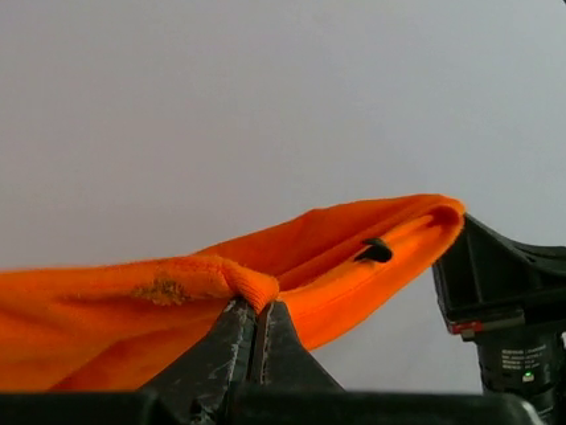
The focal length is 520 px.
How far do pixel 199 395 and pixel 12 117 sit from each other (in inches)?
24.54

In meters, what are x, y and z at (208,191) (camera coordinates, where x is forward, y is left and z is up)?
(0.631, 0.090, 0.025)

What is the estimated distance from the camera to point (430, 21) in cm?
59.5

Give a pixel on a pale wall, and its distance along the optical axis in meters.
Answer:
(254, 61), 0.597 meters

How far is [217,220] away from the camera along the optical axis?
2.098 ft

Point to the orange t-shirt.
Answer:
(42, 326)

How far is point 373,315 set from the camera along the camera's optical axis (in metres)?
0.669

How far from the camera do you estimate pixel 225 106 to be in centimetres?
60.8

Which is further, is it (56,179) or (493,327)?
(56,179)

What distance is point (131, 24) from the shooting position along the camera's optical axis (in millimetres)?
585

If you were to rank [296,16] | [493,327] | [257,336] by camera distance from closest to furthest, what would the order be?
[257,336]
[493,327]
[296,16]

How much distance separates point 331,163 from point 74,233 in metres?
0.326

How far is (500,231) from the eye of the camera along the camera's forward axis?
0.657 m

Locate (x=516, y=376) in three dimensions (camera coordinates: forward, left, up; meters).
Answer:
(0.363, -0.167, -0.117)

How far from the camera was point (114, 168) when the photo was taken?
0.622 meters

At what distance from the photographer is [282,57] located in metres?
0.597

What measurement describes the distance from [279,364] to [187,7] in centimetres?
56.1

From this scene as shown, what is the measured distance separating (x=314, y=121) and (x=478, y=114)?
0.194m

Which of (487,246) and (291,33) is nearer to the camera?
(487,246)
